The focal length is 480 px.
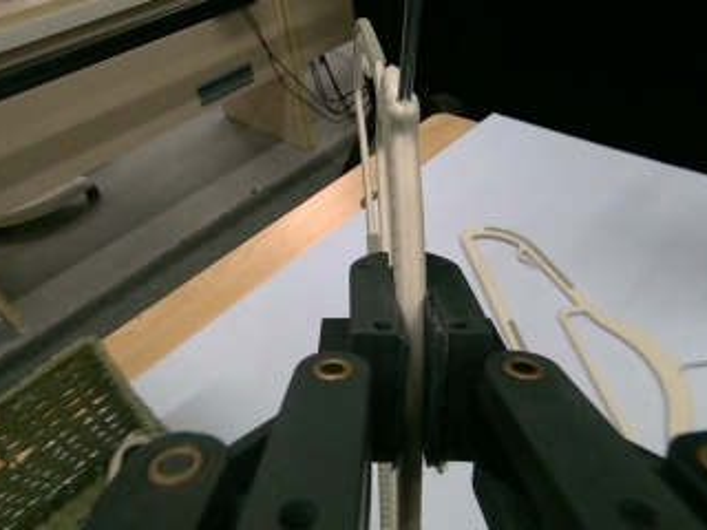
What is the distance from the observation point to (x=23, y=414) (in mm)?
324

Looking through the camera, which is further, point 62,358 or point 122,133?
point 122,133

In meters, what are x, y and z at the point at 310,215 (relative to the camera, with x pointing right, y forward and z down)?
(-0.056, 0.632, -0.066)

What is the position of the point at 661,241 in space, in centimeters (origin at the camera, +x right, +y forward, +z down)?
(32.5, 50.2, -2.5)

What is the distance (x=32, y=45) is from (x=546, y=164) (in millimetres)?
1167

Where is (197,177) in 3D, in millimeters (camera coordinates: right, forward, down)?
(-593, 1825, -333)

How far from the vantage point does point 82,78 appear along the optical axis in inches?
48.42

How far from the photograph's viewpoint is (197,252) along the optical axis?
59.64 inches

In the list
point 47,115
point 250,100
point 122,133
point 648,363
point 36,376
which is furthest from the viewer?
point 250,100

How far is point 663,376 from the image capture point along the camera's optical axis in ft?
1.29

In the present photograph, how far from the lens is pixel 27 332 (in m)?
1.36

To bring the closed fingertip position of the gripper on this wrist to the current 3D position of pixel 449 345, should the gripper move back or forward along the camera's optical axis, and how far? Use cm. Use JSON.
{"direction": "back", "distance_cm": 3.5}

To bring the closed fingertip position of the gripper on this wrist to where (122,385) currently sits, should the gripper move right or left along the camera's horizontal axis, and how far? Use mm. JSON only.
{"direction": "left", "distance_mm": 158}

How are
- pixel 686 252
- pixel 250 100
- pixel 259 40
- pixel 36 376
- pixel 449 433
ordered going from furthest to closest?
pixel 250 100
pixel 259 40
pixel 686 252
pixel 36 376
pixel 449 433

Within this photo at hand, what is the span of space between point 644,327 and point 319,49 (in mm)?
1564

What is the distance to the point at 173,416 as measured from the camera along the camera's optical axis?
422 mm

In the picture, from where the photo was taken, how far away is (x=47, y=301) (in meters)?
1.44

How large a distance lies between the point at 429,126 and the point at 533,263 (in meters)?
0.34

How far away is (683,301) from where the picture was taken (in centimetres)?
44.5

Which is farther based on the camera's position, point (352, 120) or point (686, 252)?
point (352, 120)

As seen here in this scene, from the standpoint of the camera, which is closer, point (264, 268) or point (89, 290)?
point (264, 268)

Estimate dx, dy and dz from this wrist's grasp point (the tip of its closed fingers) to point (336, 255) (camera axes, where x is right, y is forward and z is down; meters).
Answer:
(-0.028, 0.434, -0.019)

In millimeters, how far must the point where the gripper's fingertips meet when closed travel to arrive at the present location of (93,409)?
342

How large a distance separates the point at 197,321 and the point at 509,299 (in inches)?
12.94

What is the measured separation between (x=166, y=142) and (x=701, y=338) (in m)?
2.07

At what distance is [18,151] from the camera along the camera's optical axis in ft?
3.96

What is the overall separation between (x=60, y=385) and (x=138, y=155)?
6.195 ft
